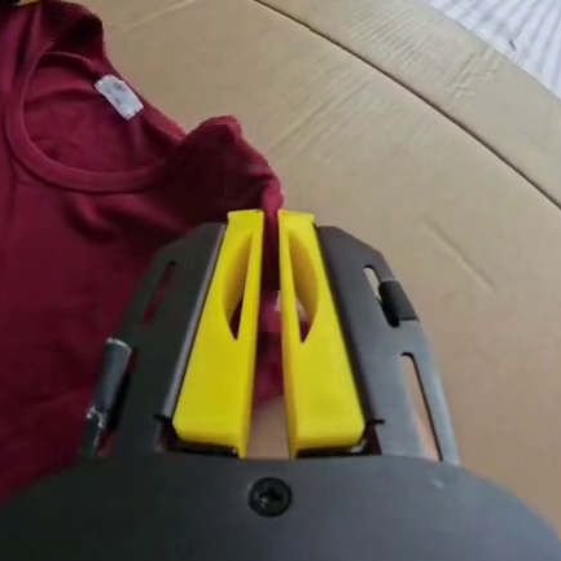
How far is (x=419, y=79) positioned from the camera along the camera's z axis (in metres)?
0.362

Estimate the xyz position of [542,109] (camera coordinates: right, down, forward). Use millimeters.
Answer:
(381, -226, 400)

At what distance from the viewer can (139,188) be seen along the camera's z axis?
243 millimetres

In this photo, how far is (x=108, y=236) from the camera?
0.230 metres

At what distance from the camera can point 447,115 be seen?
349 mm

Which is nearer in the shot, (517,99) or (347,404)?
(347,404)

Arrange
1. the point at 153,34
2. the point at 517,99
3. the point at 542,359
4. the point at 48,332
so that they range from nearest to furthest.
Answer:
the point at 48,332 → the point at 542,359 → the point at 153,34 → the point at 517,99

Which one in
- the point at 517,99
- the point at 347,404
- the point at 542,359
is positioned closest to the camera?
the point at 347,404

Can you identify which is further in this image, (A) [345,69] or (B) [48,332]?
(A) [345,69]

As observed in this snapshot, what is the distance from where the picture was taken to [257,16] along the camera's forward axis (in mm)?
356

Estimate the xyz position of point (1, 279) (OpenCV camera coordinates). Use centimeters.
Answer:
(-18.9, 0.7, 20.4)

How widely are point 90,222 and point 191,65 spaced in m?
0.197

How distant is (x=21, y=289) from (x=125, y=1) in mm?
374

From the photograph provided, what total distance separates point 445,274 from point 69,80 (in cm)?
37.5

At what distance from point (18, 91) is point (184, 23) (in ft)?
0.657

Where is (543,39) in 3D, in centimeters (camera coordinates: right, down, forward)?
(59.7, -49.7, 55.4)

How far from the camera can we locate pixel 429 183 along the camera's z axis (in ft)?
1.002

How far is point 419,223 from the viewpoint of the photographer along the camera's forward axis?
28.8 cm

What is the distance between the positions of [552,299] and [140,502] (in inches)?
14.28

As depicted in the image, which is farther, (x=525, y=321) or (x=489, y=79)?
(x=489, y=79)

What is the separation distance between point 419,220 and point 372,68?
0.200m

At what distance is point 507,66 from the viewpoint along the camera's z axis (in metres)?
0.424

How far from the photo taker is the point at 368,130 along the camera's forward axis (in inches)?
12.44
